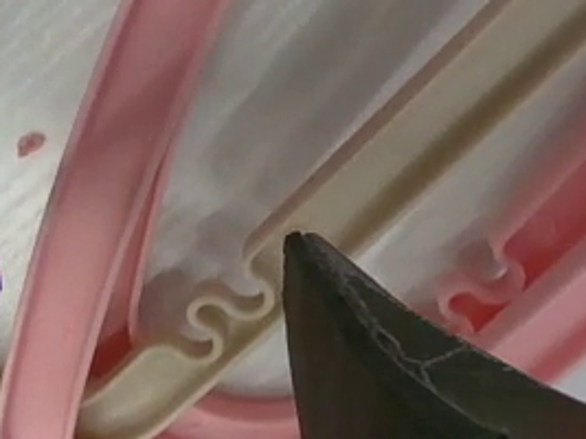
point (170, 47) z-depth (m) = 0.152
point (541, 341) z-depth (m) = 0.187
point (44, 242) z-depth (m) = 0.168
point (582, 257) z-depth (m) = 0.181
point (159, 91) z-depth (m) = 0.156
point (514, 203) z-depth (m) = 0.187
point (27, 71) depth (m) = 0.167
